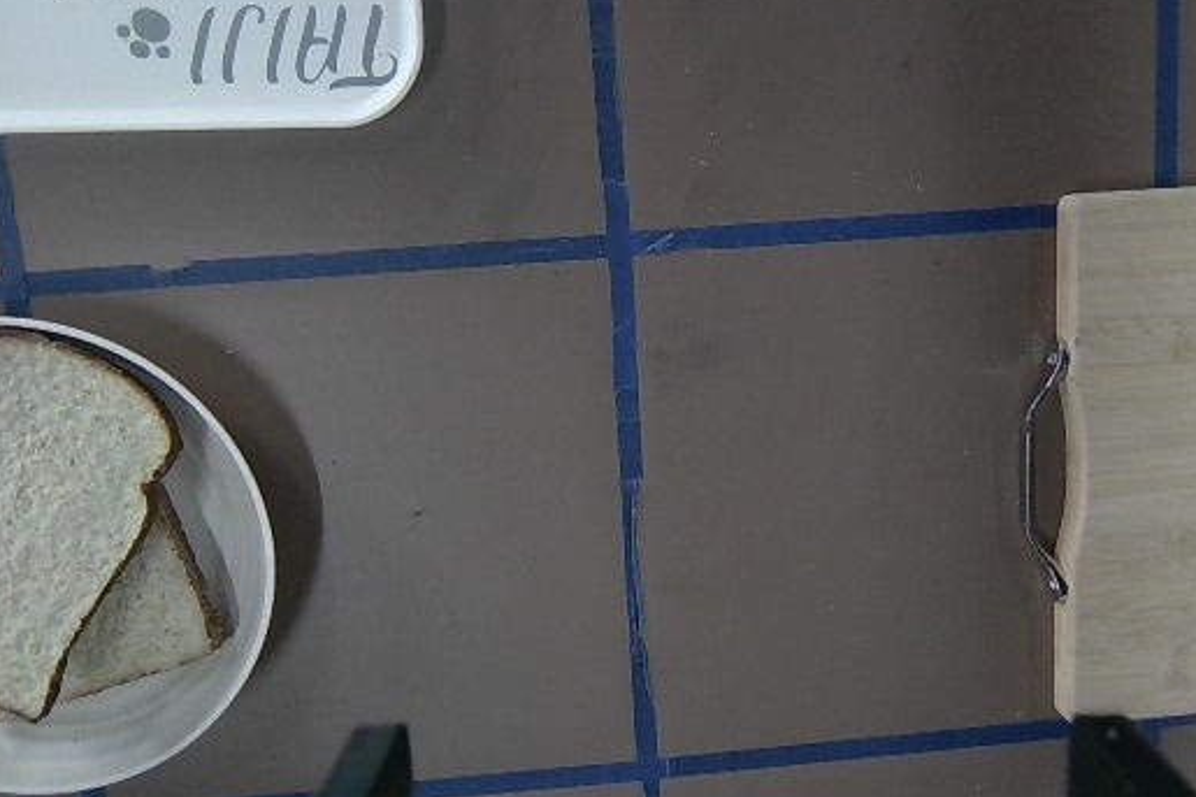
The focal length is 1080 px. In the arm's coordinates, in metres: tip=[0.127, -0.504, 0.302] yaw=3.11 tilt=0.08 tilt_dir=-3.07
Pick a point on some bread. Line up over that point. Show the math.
Bread: at (35, 447)
Spot straight below the gripper: (629, 418)
Offset right in the image ≈ -0.230 m
Offset up in the image ≈ 0.004 m
Image right, in the arm's axes = (cos(yaw), sin(yaw)) = (cos(3.11), sin(3.11)) = (-1.000, 0.032)
Image up, in the arm's axes = (-sin(yaw), cos(yaw)) = (-0.032, -1.000)
Move = offset right × image right + offset up × image up = -0.230 × (-1.000, 0.032) + 0.004 × (-0.032, -1.000) = (0.230, -0.011) m
Target = tip + move = (0.127, -0.504) + (0.230, -0.011) = (0.357, -0.515) m
Length of the move = √(0.230² + (-0.011)²) = 0.230 m
Lined up before the move (within 0.02 m)? 0.230 ≥ 0.02, so no
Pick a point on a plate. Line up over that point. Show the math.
Plate: at (107, 737)
Spot straight below the gripper: (629, 418)
Offset right in the image ≈ -0.225 m
Offset up in the image ≈ -0.127 m
Image right, in the arm's axes = (cos(yaw), sin(yaw)) = (cos(3.11), sin(3.11)) = (-1.000, 0.032)
Image up, in the arm's axes = (-sin(yaw), cos(yaw)) = (-0.032, -1.000)
Move = offset right × image right + offset up × image up = -0.225 × (-1.000, 0.032) + (-0.127) × (-0.032, -1.000) = (0.229, 0.120) m
Target = tip + move = (0.127, -0.504) + (0.229, 0.120) = (0.356, -0.384) m
Length of the move = √(0.229² + 0.120²) = 0.259 m
Lined up before the move (within 0.02 m)? 0.259 ≥ 0.02, so no
